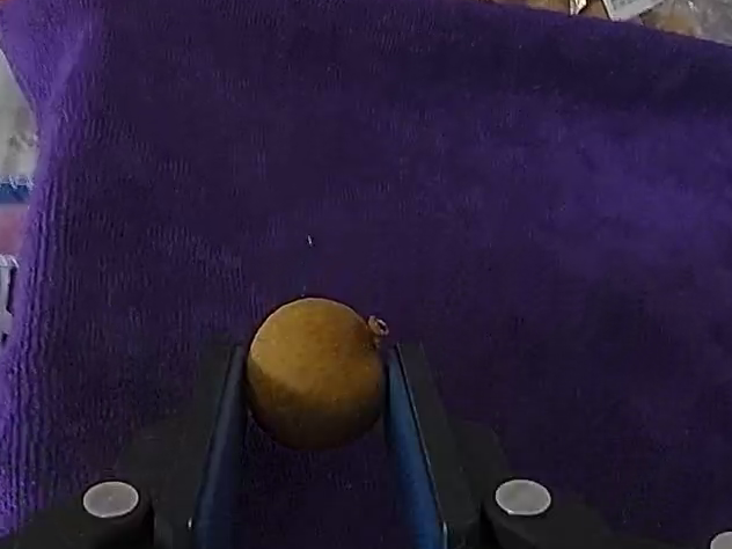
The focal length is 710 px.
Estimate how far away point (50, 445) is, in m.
0.097
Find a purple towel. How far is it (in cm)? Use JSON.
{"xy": [661, 258], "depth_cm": 19.1}
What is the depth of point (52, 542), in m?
0.066
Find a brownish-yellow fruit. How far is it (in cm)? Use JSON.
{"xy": [314, 358], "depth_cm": 10.8}
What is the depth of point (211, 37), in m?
0.181
